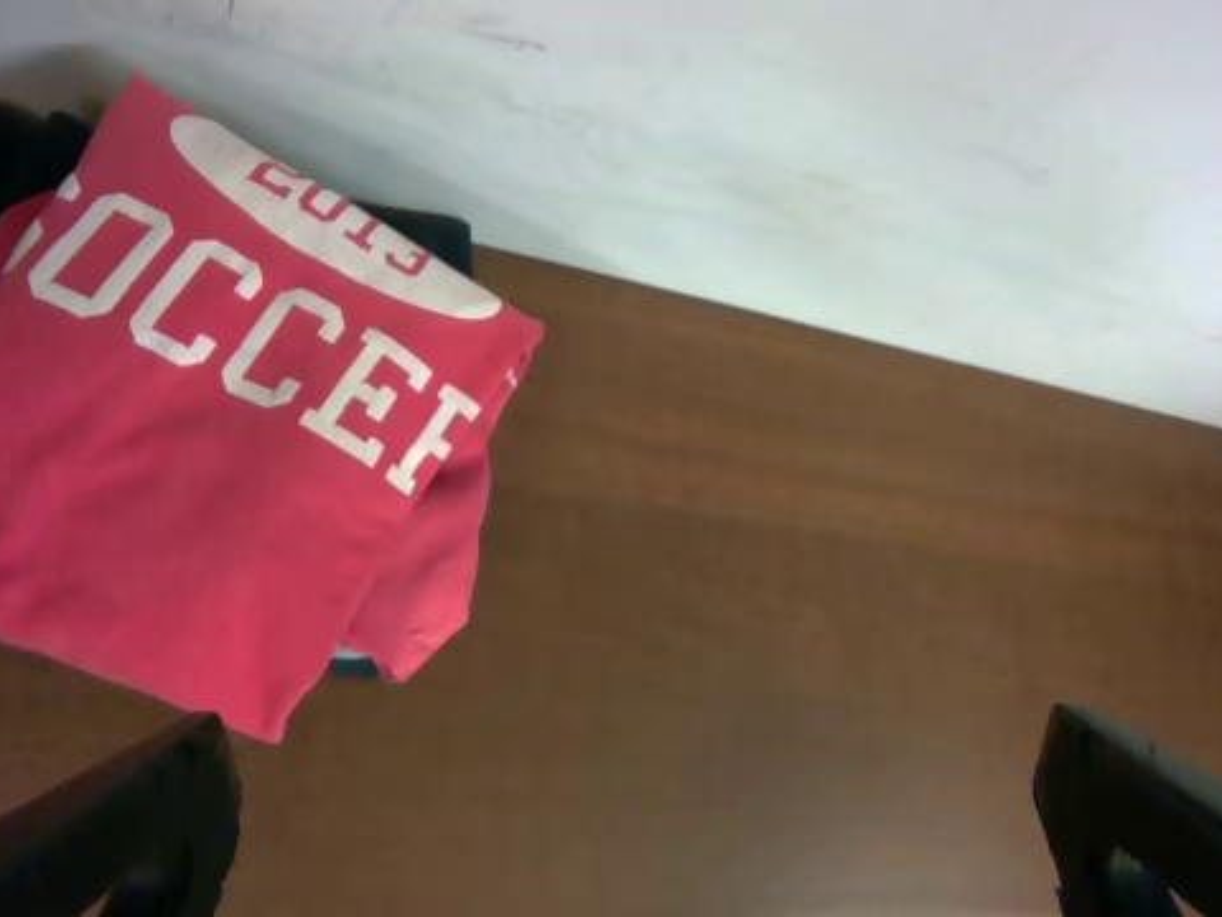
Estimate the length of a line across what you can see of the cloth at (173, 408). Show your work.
Real span ~ 20.8 cm
Opposite edges: (78, 665), (266, 159)
Span in the image = sqrt((266 - 78)**2 + (665 - 159)**2) = 540 px
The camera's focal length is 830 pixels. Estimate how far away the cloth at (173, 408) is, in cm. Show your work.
Distance from the camera = focal length * real span / span in the image = 830 * 20.8 / 540 = 32.0 cm
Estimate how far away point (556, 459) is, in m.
0.497
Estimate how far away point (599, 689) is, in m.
0.468
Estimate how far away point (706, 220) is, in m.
0.478
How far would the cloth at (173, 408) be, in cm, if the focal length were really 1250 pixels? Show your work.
Distance from the camera = focal length * real span / span in the image = 1250 * 20.8 / 540 = 48.1 cm
